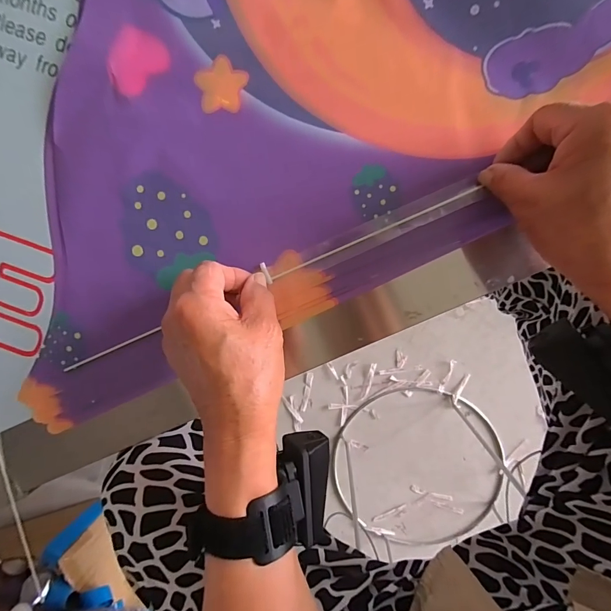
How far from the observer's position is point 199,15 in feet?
0.833

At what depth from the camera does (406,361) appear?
2.404ft

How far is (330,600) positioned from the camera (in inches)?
10.68

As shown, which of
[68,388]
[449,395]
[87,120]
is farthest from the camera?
[449,395]

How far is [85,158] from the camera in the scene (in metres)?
0.273

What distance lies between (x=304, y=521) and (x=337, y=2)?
0.355 m

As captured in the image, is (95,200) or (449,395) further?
(449,395)

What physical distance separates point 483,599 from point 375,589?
0.266 ft

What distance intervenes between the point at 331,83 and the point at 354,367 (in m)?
0.576

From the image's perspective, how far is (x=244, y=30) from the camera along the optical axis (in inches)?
10.01

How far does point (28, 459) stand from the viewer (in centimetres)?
32.3

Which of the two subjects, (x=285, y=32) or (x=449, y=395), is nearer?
(x=285, y=32)

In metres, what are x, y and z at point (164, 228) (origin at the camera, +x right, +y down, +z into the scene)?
(-0.109, -0.059, 0.278)

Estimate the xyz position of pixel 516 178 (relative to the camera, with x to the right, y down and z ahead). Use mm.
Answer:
(128, -77, 218)

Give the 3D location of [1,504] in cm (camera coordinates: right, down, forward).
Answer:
(-59.0, 38.5, 69.6)

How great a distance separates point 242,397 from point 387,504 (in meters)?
0.719

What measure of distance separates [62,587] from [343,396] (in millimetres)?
620

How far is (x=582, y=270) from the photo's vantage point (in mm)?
192

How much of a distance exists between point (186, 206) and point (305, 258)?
0.099 meters

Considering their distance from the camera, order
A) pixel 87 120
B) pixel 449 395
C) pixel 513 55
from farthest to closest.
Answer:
pixel 449 395 > pixel 87 120 > pixel 513 55

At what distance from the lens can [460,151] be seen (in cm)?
25.3

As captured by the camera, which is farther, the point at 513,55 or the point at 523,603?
the point at 523,603

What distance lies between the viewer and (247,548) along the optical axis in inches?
7.79
